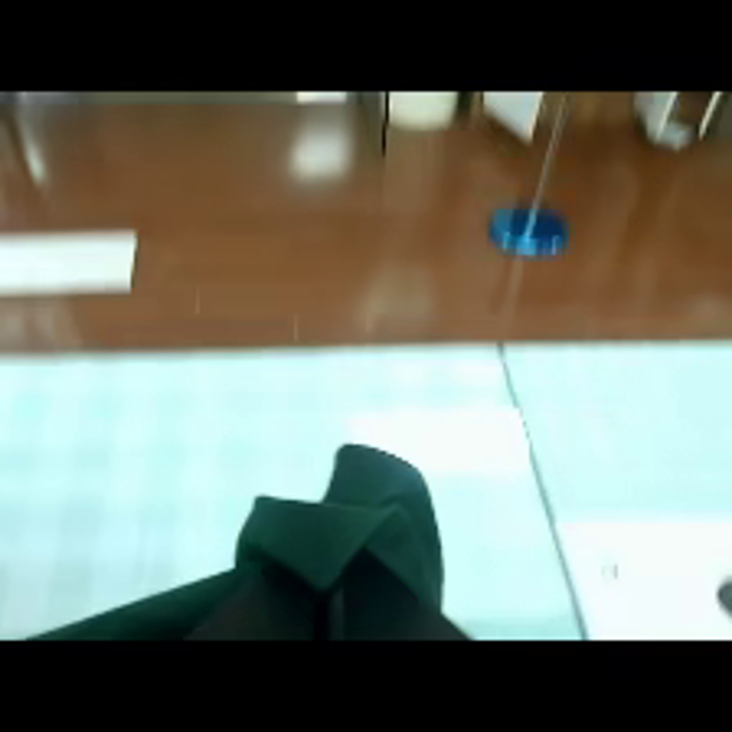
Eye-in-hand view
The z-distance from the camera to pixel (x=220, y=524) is seventy-six centimetres.
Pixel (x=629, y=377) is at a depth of ninety-one centimetres.
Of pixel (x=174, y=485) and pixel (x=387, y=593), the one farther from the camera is pixel (x=174, y=485).
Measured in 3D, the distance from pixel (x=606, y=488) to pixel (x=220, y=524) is forty-one centimetres.
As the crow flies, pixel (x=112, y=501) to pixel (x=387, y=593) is sixty-seven centimetres.
